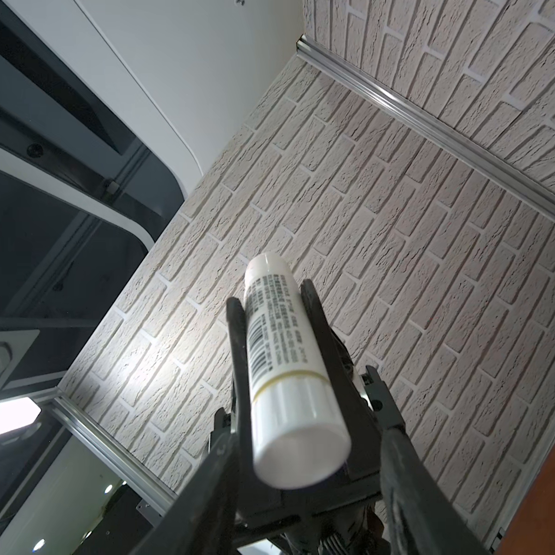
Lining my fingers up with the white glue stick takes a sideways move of 0.4 centimetres left.
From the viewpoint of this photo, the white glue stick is 7.8 centimetres away.
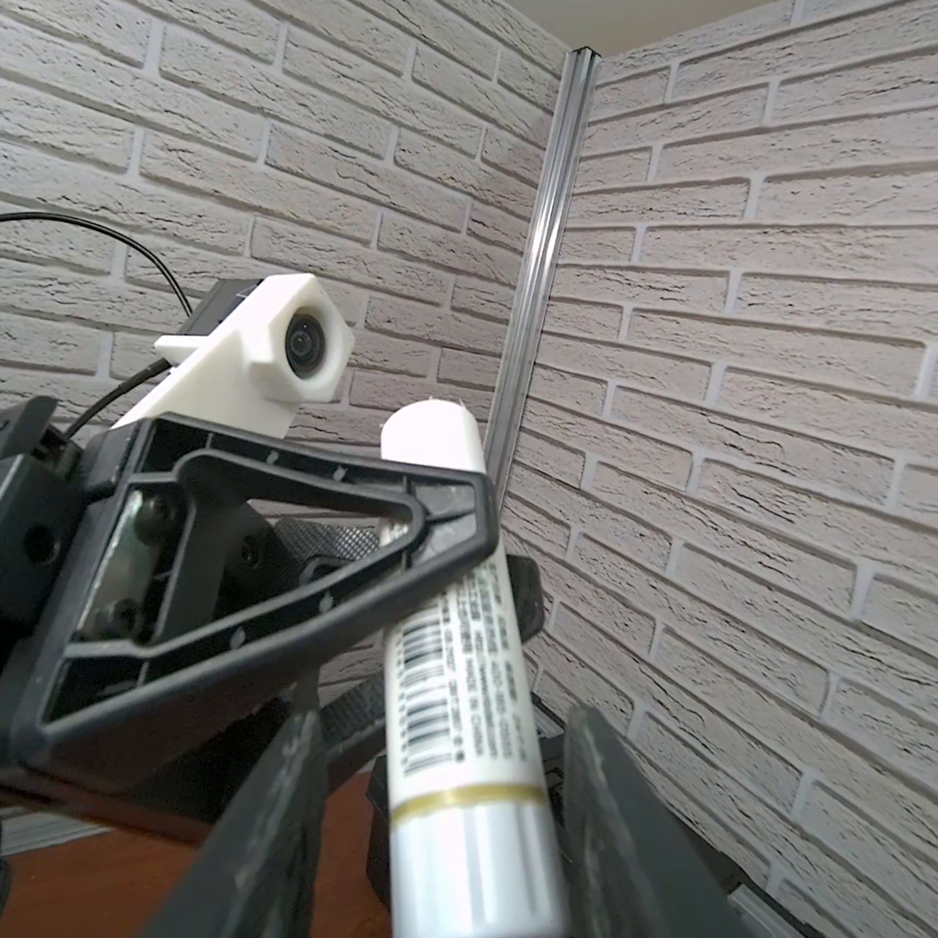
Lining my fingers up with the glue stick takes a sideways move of 0.3 centimetres right.
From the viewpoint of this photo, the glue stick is 8.6 centimetres away.
